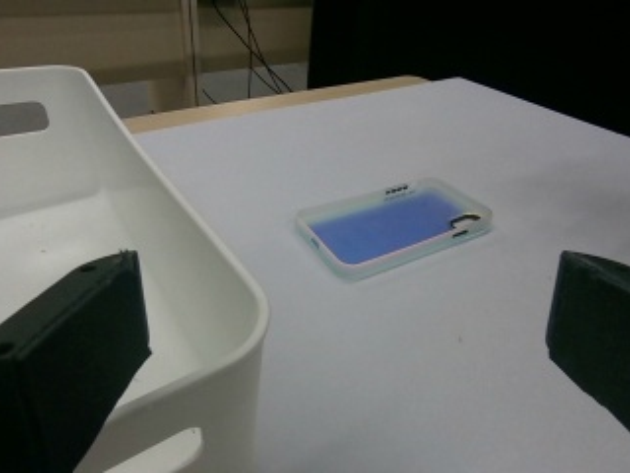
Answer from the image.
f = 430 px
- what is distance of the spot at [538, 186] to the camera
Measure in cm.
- Roughly 41 cm.
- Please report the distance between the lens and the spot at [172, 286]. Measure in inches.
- Approximately 8 in.
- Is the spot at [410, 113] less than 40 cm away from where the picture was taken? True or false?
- False
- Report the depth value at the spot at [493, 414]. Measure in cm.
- The camera is 21 cm from the spot at [493, 414].
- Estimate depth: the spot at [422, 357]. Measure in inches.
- Around 9 in.
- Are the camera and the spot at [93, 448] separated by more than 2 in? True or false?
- True
